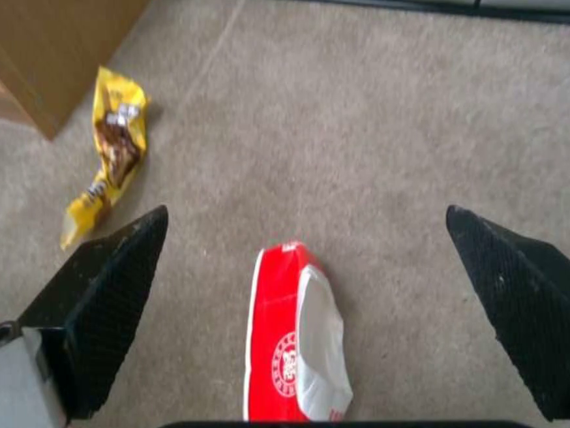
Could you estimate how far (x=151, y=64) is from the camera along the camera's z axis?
0.497m

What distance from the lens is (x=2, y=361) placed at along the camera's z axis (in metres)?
0.062

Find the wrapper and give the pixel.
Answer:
[295, 337]

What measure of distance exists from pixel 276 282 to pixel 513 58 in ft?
1.230

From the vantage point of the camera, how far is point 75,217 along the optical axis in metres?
0.351

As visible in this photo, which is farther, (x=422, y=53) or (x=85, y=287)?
(x=422, y=53)

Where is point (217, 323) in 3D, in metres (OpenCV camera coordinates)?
(-0.067, 0.082, 0.313)

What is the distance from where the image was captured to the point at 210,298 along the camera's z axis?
1.068 feet

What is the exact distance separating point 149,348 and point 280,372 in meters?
0.142

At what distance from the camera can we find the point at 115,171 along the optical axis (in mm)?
388

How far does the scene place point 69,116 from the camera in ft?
1.583

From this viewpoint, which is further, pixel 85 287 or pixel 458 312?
pixel 458 312

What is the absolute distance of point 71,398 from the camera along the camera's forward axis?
0.072m

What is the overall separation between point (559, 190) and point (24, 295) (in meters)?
0.578

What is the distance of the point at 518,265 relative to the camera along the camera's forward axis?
0.284ft

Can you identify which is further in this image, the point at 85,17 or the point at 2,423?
the point at 85,17

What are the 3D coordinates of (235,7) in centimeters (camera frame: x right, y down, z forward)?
(-8.3, -25.7, 52.5)

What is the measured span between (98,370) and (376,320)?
25.8cm
